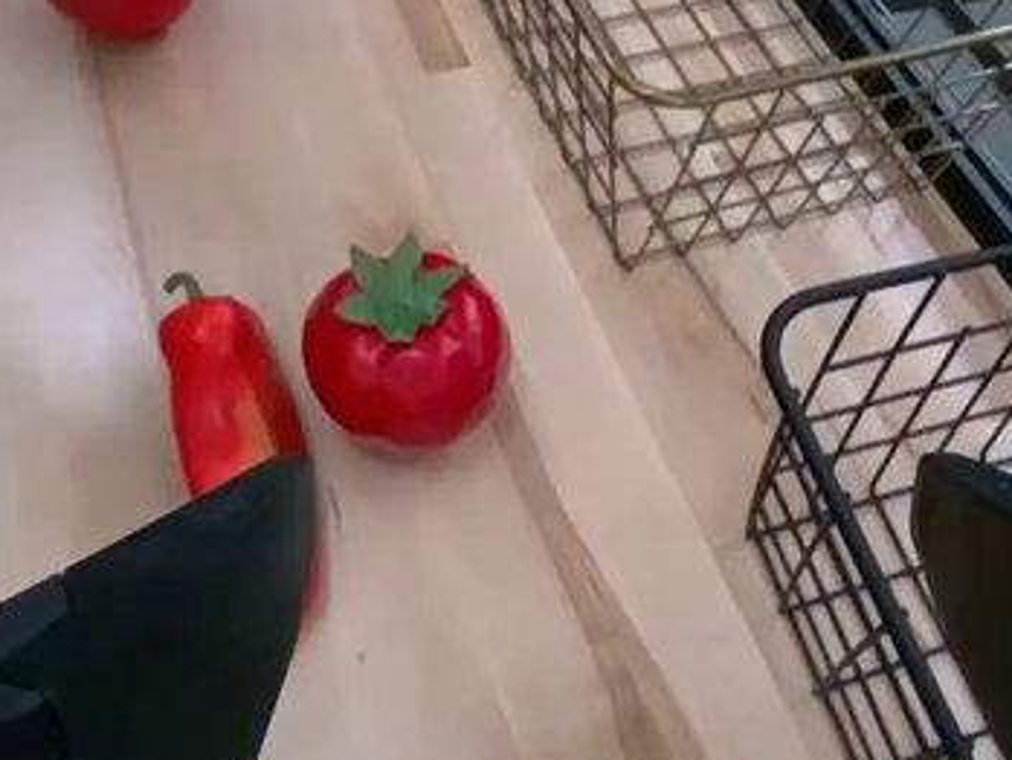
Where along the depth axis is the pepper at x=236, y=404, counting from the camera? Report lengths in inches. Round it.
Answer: 12in.
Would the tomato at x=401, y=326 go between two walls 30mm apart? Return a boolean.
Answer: False
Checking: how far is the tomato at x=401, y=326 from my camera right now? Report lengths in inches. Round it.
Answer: 12in.
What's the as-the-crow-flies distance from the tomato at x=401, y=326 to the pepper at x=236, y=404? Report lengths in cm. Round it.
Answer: 6cm.
